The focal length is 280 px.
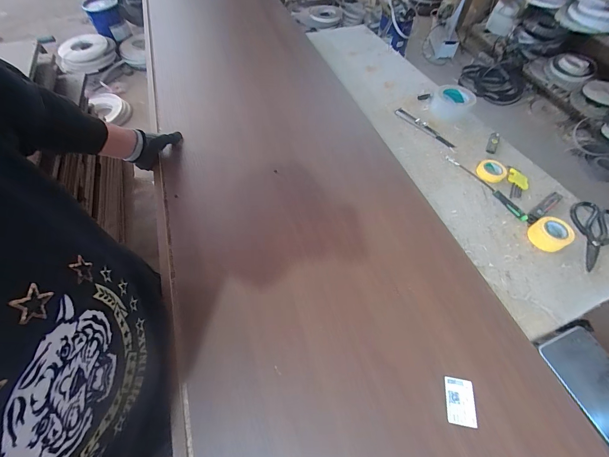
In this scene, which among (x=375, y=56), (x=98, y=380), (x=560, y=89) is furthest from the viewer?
(x=560, y=89)

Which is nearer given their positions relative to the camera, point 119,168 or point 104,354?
point 104,354

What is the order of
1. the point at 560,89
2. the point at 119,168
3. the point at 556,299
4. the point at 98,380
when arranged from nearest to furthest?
the point at 98,380
the point at 556,299
the point at 119,168
the point at 560,89

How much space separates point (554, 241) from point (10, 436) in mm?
802

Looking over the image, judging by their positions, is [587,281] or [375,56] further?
[375,56]

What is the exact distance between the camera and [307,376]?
0.47 m

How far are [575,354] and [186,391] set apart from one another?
0.62 meters

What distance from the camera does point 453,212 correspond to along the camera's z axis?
2.046 ft

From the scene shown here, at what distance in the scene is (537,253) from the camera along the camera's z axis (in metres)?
0.56

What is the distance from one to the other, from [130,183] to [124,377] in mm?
1774

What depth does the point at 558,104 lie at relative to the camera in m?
2.06

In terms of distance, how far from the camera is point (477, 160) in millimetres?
702

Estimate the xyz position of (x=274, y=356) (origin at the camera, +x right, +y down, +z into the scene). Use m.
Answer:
(-0.052, 0.221, 0.477)

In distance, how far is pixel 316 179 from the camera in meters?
0.66

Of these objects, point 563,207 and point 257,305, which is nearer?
point 257,305

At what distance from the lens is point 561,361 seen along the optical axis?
439 mm

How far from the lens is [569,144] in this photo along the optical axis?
1933 millimetres

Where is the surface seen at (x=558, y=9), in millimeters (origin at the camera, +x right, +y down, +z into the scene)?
(1716, -1482, 1865)

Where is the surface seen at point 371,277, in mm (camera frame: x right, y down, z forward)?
(126, 93, 518)

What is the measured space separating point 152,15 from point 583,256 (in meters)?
2.34

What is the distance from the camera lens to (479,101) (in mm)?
2333

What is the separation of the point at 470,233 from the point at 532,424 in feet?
1.09

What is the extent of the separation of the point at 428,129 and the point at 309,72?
0.51 meters
